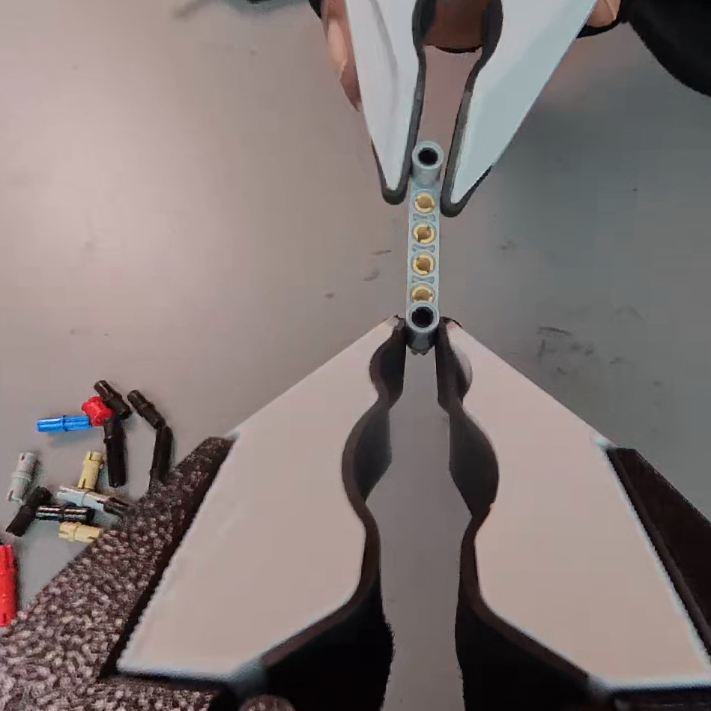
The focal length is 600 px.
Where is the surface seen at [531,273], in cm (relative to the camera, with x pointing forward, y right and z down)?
(23.9, 7.2, -3.3)

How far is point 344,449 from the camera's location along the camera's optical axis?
0.095m

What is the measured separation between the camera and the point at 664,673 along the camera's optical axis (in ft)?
0.193

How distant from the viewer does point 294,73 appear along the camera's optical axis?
0.300 metres

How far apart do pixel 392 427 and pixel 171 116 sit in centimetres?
18.0

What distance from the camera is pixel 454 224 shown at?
253 millimetres

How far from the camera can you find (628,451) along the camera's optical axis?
0.090 meters

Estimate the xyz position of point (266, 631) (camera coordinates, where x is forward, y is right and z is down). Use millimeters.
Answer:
(67, -10, 31)

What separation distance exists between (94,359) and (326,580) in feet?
0.598

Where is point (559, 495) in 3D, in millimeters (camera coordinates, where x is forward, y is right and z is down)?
(83, 29, 20)

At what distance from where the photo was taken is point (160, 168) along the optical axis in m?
0.273

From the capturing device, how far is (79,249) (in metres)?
0.254

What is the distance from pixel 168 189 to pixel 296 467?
20.8 cm

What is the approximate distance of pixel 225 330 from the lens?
0.233m

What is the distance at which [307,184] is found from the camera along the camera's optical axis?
26.6 centimetres
